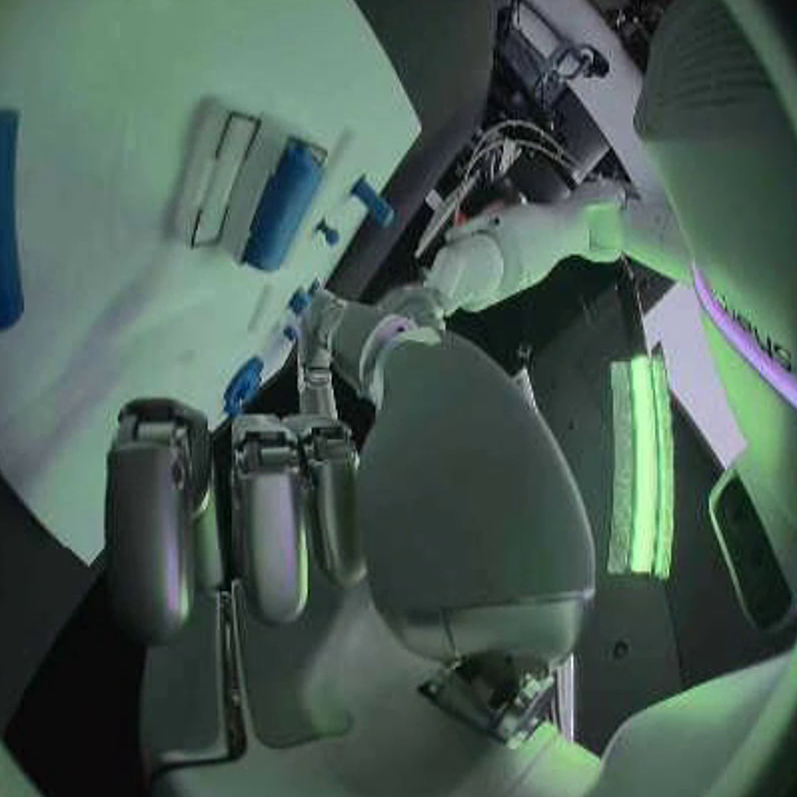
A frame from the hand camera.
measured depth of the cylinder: 13cm
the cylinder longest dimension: 6cm
